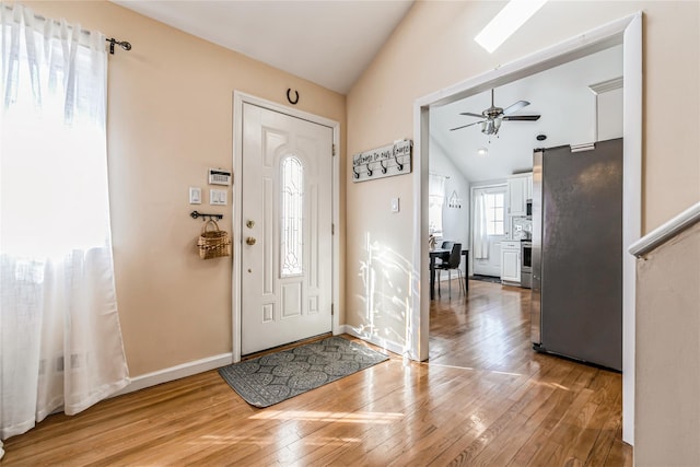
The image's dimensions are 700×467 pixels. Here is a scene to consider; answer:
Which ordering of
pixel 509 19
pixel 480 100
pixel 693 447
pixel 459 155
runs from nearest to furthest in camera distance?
pixel 693 447 < pixel 509 19 < pixel 480 100 < pixel 459 155

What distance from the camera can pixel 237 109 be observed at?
257 centimetres

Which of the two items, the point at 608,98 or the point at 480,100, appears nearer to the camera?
the point at 608,98

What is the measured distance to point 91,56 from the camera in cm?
190

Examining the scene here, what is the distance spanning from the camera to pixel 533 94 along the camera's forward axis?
462 cm

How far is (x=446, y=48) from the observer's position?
2412 millimetres

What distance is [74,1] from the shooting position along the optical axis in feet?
6.26

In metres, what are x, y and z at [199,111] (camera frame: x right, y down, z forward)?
(-1.16, -0.95, 2.39)

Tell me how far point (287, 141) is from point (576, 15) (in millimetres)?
2230

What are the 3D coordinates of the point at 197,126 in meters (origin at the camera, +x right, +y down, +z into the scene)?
(-1.18, -0.83, 2.38)

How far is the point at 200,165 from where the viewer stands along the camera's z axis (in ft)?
7.86

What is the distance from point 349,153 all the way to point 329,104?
1.76ft

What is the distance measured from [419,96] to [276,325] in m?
2.38

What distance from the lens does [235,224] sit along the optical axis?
2555 mm

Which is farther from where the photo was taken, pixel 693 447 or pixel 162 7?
pixel 162 7

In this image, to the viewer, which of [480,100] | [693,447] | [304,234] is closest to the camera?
[693,447]

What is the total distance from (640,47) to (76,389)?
141 inches

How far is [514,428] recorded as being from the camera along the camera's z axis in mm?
1733

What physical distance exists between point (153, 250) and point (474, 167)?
21.8 ft

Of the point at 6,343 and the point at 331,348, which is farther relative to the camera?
the point at 331,348

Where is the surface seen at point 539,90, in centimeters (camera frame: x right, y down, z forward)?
(276, -208, 449)

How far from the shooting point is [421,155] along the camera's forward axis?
2.59m

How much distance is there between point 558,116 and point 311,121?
428 centimetres
